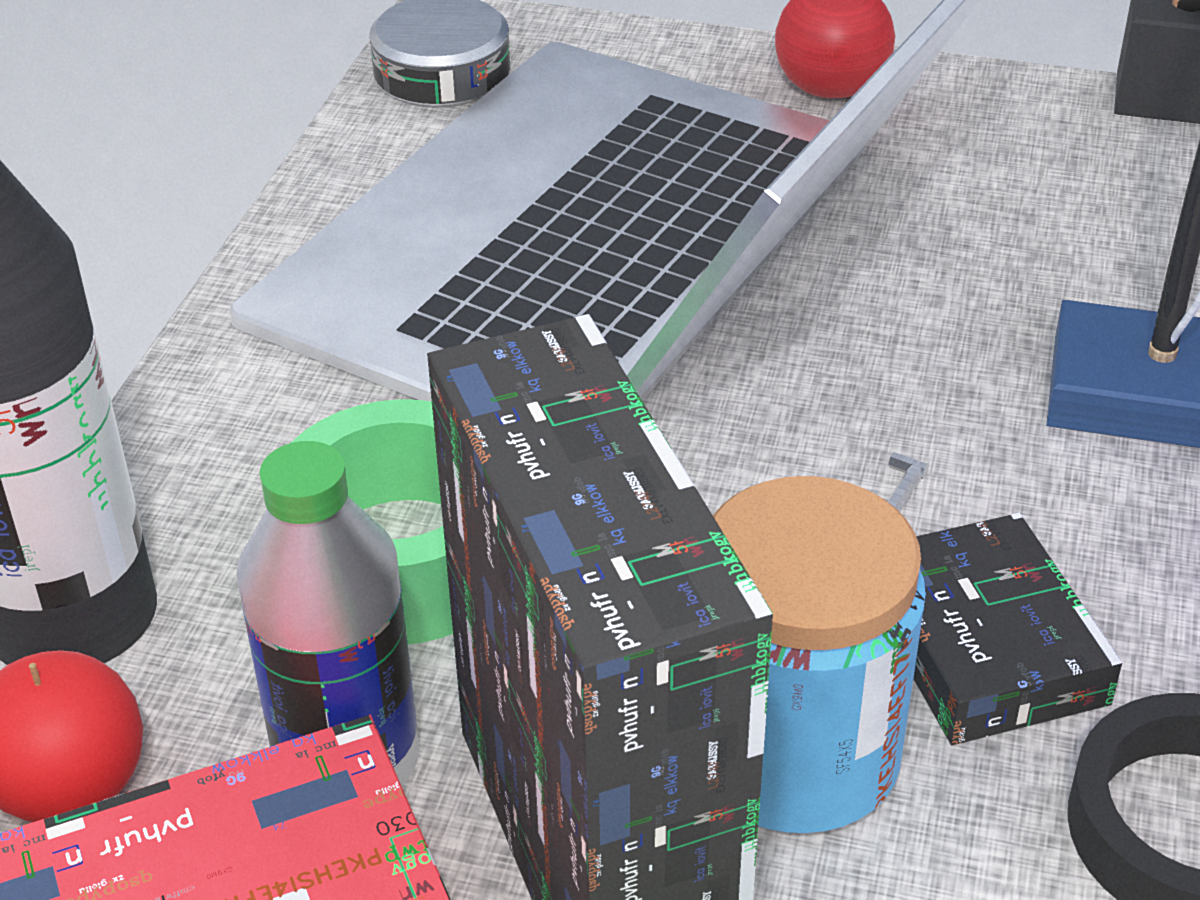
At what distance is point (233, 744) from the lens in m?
0.78

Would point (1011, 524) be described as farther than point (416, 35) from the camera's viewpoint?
No

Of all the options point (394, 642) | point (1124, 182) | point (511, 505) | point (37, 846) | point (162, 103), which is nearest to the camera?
point (511, 505)

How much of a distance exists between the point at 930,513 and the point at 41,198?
6.079 ft

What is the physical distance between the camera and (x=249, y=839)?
26.51 inches

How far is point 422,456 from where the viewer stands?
87.1 centimetres

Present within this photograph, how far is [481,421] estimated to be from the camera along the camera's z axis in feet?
2.04

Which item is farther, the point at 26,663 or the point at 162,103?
the point at 162,103

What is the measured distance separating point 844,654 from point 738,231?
0.619 ft

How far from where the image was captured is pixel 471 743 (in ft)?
2.52

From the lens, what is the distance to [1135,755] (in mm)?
765

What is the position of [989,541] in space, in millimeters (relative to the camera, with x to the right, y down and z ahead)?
(170, 40, 826)

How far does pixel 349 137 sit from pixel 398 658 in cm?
48.9

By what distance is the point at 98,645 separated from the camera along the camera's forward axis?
31.82 inches

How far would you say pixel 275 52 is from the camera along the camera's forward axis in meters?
2.75

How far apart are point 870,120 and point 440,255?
0.24 m

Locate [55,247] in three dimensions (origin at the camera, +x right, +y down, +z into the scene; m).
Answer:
(-0.203, -0.076, 0.709)
